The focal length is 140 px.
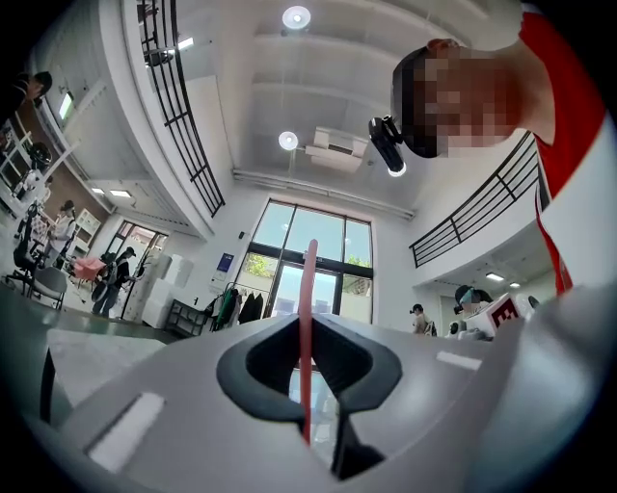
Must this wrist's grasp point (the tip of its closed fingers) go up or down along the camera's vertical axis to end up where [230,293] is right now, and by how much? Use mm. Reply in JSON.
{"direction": "down", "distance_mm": 984}

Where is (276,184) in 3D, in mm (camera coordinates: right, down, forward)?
(-1009, -1997, 4530)

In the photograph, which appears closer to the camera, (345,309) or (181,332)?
(181,332)

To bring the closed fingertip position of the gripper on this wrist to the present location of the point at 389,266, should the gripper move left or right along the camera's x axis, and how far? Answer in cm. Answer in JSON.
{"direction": "right", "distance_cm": 252.9}

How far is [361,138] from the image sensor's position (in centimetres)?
339.9

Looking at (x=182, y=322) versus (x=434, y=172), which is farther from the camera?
(x=434, y=172)

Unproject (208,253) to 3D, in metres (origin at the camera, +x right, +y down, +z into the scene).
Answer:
(-2.585, 0.236, 3.410)

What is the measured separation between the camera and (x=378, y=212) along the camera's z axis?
507.9 centimetres

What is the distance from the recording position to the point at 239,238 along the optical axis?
147.29 inches

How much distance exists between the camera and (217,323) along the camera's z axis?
2.447 meters

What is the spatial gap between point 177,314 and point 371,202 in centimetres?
640.9

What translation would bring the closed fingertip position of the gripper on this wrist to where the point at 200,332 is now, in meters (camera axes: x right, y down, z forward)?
(-2.343, 1.877, 2.360)

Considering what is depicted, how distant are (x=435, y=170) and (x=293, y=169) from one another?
15.985 ft

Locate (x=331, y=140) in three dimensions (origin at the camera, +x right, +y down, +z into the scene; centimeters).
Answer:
(64.0, -277.0, 332.2)

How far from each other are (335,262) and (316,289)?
94.5 cm

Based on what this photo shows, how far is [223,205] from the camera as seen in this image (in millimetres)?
4202

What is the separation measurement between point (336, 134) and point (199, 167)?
11.969 ft

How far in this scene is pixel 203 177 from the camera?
3027 millimetres

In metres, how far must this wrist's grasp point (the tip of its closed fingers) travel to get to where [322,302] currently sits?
3.816

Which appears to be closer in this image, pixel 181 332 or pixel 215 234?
pixel 181 332

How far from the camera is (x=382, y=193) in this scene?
5.086 metres

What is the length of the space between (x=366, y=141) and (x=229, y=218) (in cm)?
454.8

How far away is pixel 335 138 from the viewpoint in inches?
134.84

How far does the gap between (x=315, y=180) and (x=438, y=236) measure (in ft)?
14.508

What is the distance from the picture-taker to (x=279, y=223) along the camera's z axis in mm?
4539
